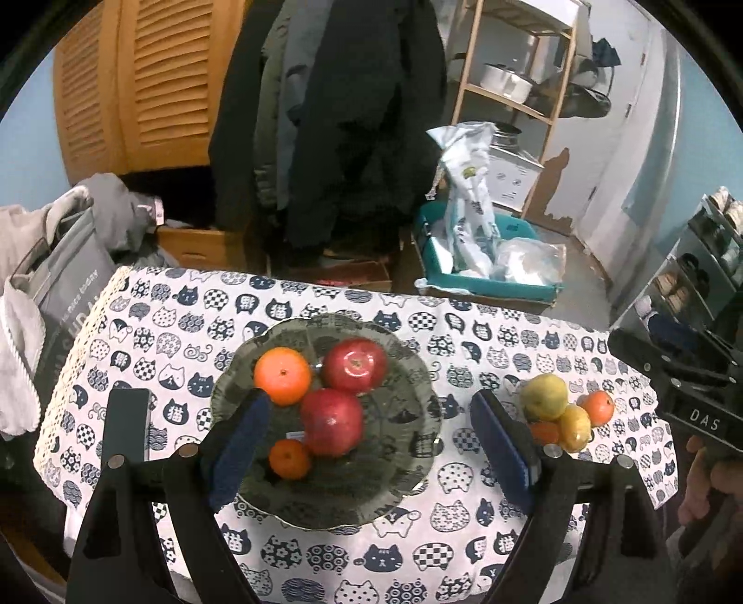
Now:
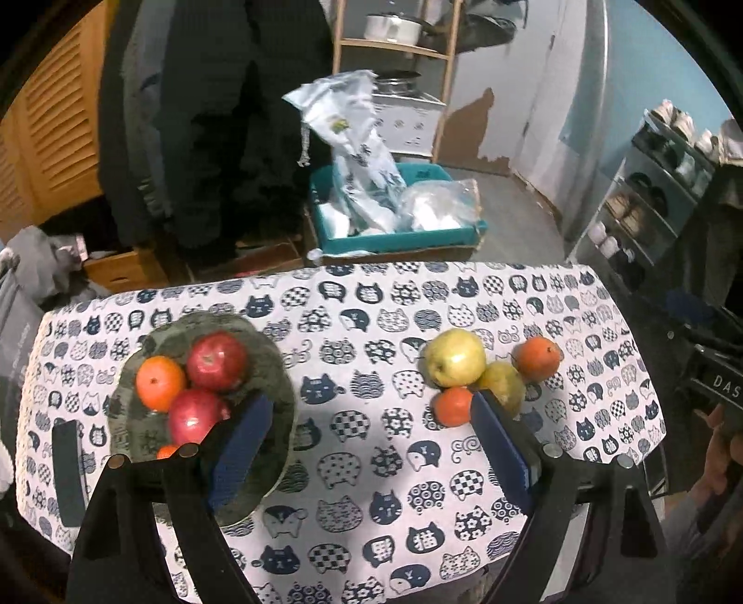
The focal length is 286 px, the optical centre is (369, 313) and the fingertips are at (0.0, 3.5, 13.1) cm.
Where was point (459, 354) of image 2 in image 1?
[554, 394]
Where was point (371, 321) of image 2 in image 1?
[482, 355]
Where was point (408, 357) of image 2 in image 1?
[508, 391]
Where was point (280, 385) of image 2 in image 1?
[409, 398]
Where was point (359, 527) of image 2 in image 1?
[465, 528]
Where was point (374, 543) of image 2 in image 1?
[476, 542]
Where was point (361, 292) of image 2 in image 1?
[476, 328]
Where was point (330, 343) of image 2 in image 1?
[455, 368]
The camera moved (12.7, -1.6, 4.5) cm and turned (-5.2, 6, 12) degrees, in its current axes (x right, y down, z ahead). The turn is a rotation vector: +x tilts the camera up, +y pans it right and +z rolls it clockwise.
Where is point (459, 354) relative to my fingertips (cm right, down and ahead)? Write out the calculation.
Match in image 1: (554, 394)
Lens distortion: too large to triangulate
Depth by eye ≈ 29.3 cm
Right of the camera ≈ 9.6 cm
Down from the camera ≈ 4.4 cm
Offset = (right, down, depth) − fingertips = (9.6, 4.4, 29.3) − (0.0, 3.5, 13.1) = (9.6, 0.9, 16.2) cm
Between the fingers? no
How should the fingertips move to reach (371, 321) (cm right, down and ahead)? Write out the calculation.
Match in image 1: (482, 355)
Lens distortion: too large to triangulate
Depth by eye ≈ 36.5 cm
Right of the camera = (x − centre x) × depth / focal length = (371 − 369) × 36.5 / 286 = 0.3 cm
Down from the camera = (y − centre y) × depth / focal length = (321 − 313) × 36.5 / 286 = 1.0 cm
Offset = (right, down, depth) − fingertips = (0.3, 1.0, 36.5) − (0.0, 3.5, 13.1) = (0.3, -2.5, 23.4) cm
Between the fingers? no
